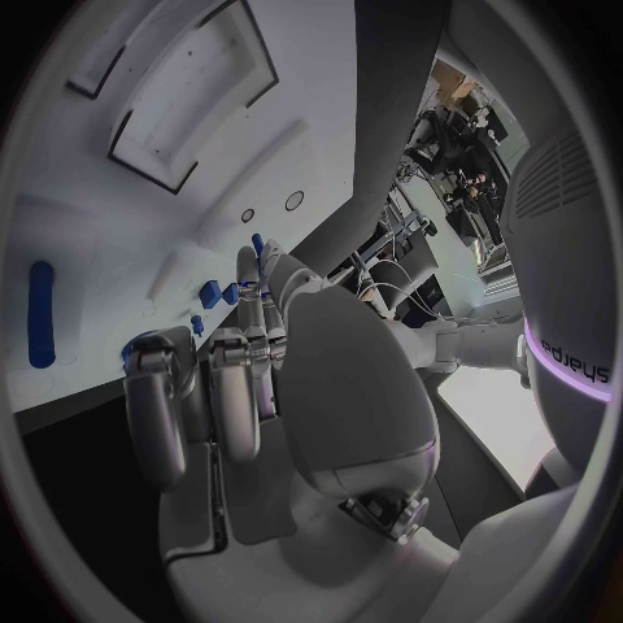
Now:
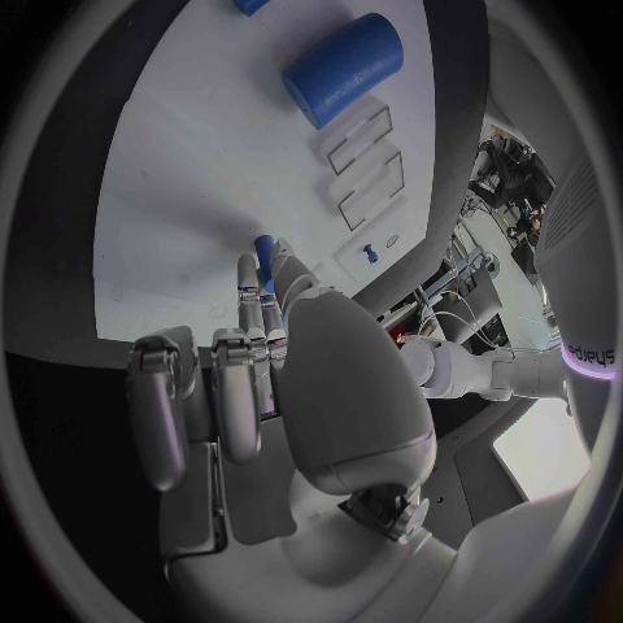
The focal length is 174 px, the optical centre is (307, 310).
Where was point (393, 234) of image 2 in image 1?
[296, 190]
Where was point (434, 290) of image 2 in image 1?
[370, 253]
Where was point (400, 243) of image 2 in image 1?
[313, 203]
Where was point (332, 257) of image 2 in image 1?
[192, 241]
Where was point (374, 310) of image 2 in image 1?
hidden
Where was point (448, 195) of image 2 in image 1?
[384, 138]
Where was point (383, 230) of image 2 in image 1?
[273, 184]
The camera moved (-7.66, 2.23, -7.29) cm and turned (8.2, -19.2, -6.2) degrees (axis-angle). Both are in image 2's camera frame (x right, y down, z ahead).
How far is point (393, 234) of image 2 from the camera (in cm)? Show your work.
Match in image 1: (296, 190)
Lens distortion: too large to triangulate
Depth by eye ≈ 23.1 cm
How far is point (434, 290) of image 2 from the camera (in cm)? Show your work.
Match in image 1: (370, 253)
Lens distortion: too large to triangulate
Depth by eye ≈ 124.1 cm
